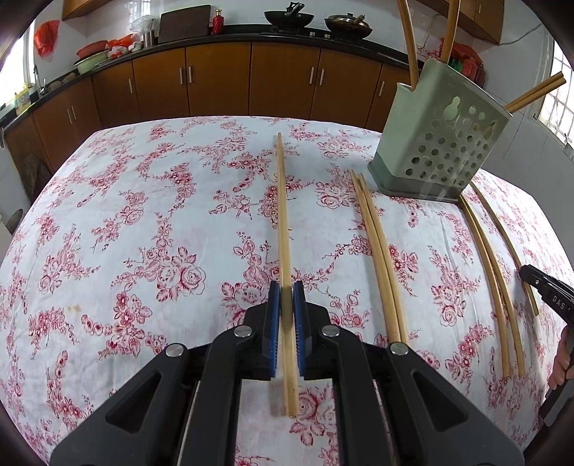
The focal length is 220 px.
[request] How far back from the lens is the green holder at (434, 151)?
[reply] Depth: 164 mm.
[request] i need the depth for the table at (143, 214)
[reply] 155 mm.
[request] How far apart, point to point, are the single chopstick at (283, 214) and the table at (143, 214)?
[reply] They're about 116 mm apart.
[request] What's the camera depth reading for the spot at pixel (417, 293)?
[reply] Roughly 137 mm.
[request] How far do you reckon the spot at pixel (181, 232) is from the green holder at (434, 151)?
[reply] About 230 mm, straight-line.
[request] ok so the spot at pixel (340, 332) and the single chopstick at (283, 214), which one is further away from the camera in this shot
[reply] The more distant is the single chopstick at (283, 214).
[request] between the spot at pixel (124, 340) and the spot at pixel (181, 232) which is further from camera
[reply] The spot at pixel (181, 232) lies farther out.
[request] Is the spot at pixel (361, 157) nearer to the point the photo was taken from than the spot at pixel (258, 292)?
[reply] nope
